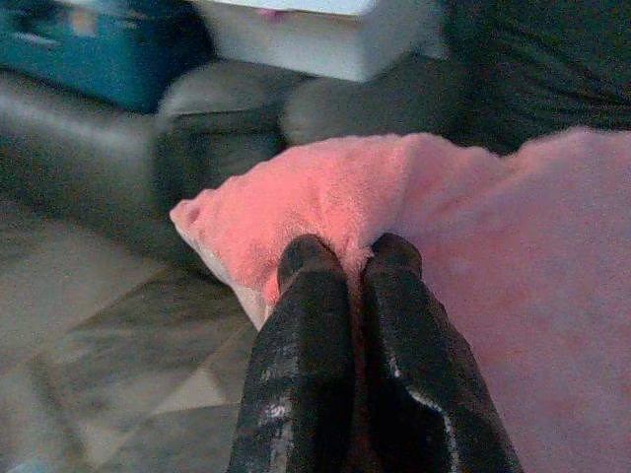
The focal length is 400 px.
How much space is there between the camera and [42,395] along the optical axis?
86.2 centimetres

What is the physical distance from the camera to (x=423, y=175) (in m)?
0.113

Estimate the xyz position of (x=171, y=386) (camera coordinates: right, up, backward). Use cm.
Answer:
(-32.5, -32.9, -89.2)

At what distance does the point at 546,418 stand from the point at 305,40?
0.659 m

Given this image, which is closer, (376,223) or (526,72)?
(376,223)

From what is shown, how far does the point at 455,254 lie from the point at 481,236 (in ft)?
0.036

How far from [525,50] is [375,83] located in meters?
0.432

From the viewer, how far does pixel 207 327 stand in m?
1.006

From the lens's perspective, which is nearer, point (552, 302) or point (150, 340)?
point (552, 302)

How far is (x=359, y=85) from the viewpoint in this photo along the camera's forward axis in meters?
0.650

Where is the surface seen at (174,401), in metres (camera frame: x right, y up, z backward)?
(-0.310, -0.353, -0.871)

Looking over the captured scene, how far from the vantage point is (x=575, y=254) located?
0.119 meters

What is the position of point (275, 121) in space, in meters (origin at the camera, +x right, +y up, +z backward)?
(-0.069, 0.192, -0.664)

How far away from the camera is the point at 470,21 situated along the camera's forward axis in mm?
946

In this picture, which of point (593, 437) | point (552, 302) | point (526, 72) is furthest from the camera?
point (526, 72)

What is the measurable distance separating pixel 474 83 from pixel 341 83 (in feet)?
1.502

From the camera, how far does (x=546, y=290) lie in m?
0.111

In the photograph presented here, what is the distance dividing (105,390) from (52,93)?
0.676m

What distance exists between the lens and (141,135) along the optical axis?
0.793 m

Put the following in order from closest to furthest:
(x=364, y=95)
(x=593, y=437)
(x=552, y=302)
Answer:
(x=593, y=437), (x=552, y=302), (x=364, y=95)

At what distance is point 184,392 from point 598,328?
0.918m

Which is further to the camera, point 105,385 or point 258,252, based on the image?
point 105,385

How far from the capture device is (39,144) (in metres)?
0.919
